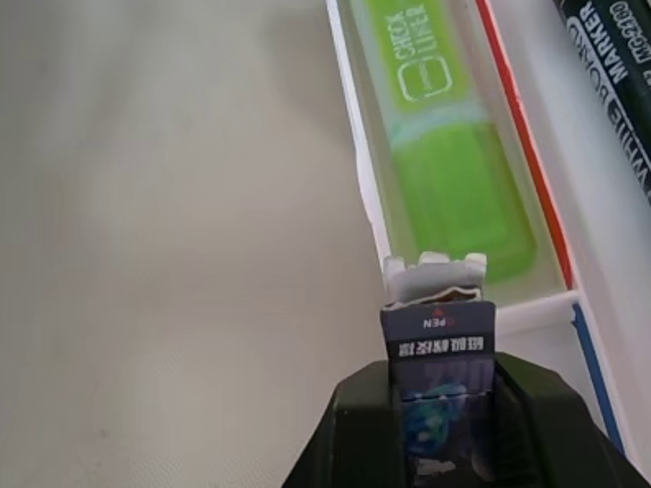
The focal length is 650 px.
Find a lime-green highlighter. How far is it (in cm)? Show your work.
Position in the image: (452, 171)
Opposite edges: (382, 117), (476, 86)
Size in the image = sqrt((476 - 382)^2 + (117 - 86)^2) = 99 px
Actual size ≈ 2.3 cm
Distance = focal length * actual size / size in the image = 650 * 2.3 / 99 = 15.1 cm
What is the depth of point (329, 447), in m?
0.070
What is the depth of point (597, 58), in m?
0.148
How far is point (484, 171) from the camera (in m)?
0.143
